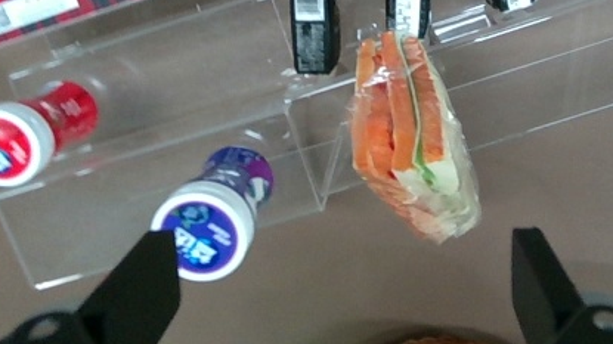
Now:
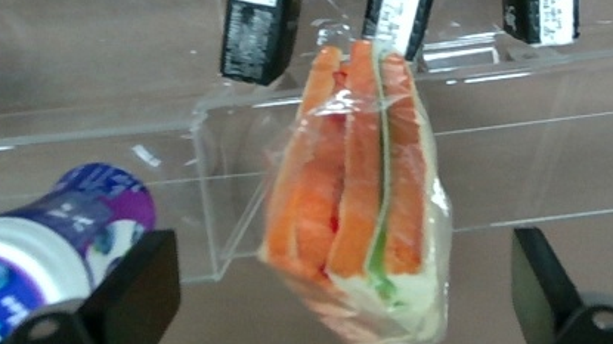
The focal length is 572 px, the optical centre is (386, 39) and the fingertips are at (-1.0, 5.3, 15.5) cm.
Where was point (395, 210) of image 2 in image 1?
[425, 130]
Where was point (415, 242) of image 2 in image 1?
[439, 144]
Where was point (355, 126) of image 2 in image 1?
[393, 87]
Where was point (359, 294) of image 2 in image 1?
[414, 183]
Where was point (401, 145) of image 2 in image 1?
[423, 94]
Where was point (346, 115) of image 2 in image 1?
[386, 82]
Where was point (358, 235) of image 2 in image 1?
[406, 148]
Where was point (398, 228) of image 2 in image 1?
[427, 139]
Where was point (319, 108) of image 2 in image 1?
[368, 81]
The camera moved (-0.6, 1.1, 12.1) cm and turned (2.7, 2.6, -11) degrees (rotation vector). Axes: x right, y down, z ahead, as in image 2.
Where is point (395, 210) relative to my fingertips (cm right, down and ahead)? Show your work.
Same point in image 1: (425, 130)
Lens distortion: small
Corrected for the turn = (425, 130) rotated by (-2.7, -2.6, 11) degrees = (379, 161)
Parallax in y = 161 - 210 = -49 px
Pixels from centre = 161 - 39 = 122 px
Depth = (focal length × move down - pixels from centre × move ahead) / parallax = (572 × 1.1 - 122 × 12.1) / (-49) = (629.2 - 1476.2) / (-49) = -847 / (-49) = 17.3 cm
Right of the camera = (x - centre x) × depth / focal length = (395 - 386) × 17.3 / 572 = 0.3 cm
Down from the camera = (y - centre y) × depth / focal length = (210 - 39) × 17.3 / 572 = 5.2 cm
Offset = (right, down, depth) - fingertips = (0.3, 5.2, 17.3) - (-1.0, 5.3, 15.5) = (1.3, -0.1, 1.8) cm
Is that point where the fingertips would close? no
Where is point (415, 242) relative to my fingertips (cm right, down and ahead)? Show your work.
Same point in image 1: (439, 144)
Lens distortion: small
Corrected for the turn = (439, 144) rotated by (-2.7, -2.6, 11) degrees = (390, 177)
Parallax in y = 177 - 242 = -65 px
Pixels from centre = 177 - 39 = 138 px
Depth = (focal length × move down - pixels from centre × move ahead) / parallax = (572 × 1.1 - 138 × 12.1) / (-65) = (629.2 - 1669.8) / (-65) = -1040.6 / (-65) = 16.0 cm
Right of the camera = (x - centre x) × depth / focal length = (415 - 386) × 16.0 / 572 = 0.8 cm
Down from the camera = (y - centre y) × depth / focal length = (242 - 39) × 16.0 / 572 = 5.7 cm
Offset = (right, down, depth) - fingertips = (0.8, 5.7, 16.0) - (-1.0, 5.3, 15.5) = (1.8, 0.4, 0.5) cm
Is that point where the fingertips would close? yes
